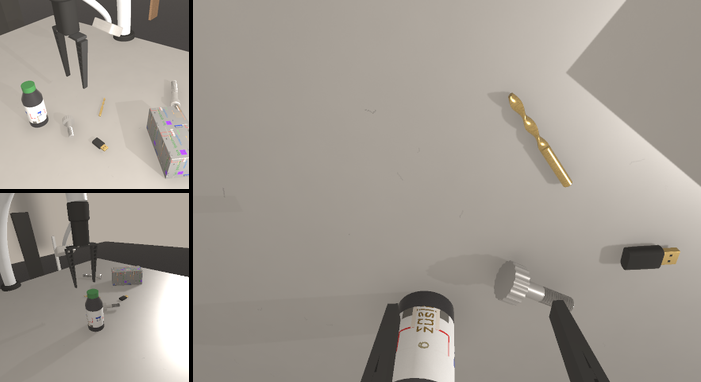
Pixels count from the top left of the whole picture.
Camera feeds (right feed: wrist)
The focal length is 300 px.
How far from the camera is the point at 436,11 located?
0.149 metres

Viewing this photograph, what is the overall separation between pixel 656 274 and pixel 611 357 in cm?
10.5

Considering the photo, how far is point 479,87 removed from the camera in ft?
0.544

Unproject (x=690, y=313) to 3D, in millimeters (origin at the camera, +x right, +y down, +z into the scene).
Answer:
(202, 101, 251)

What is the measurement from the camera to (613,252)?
0.725 ft

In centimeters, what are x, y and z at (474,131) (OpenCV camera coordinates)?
(1.6, -3.5, 17.8)

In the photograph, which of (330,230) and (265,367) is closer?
(330,230)

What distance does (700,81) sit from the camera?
163 millimetres

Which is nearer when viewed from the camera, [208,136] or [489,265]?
[208,136]

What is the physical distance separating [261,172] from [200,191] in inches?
1.86

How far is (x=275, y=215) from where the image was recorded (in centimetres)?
20.9

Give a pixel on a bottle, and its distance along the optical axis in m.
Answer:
[424,339], 0.206 m

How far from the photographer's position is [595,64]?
0.159 meters

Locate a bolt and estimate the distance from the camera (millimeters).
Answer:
(519, 285), 204 millimeters

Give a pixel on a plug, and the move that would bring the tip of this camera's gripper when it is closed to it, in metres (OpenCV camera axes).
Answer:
(648,257), offset (0.128, -0.004, 0.084)

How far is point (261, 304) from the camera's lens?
25.3 centimetres

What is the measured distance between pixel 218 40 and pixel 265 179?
3.17 inches

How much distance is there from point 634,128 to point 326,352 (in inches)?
12.23

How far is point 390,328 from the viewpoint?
0.115 metres

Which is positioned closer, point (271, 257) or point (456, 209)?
point (456, 209)
